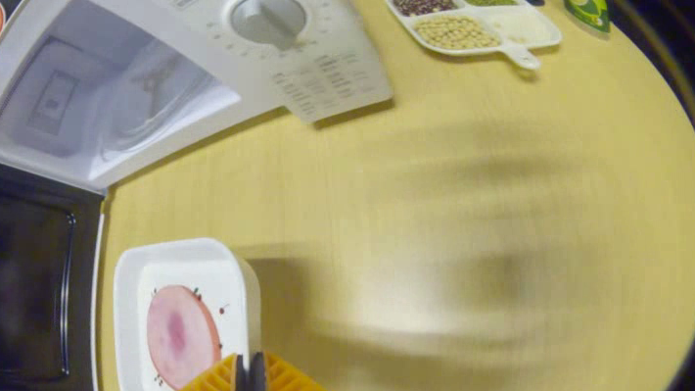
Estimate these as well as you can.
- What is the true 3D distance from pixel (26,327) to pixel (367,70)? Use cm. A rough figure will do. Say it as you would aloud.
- Forty-nine centimetres
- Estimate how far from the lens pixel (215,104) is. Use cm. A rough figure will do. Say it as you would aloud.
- Twenty-six centimetres
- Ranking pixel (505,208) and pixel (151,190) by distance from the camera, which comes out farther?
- Pixel (151,190)
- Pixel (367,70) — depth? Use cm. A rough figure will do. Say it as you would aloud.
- Twenty centimetres
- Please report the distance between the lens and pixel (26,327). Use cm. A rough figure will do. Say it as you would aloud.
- Nineteen centimetres
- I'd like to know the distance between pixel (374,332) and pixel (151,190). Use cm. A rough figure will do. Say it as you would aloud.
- Thirty-two centimetres
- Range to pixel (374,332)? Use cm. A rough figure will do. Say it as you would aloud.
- Twenty centimetres
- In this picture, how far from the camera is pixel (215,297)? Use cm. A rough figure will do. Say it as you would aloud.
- Sixteen centimetres
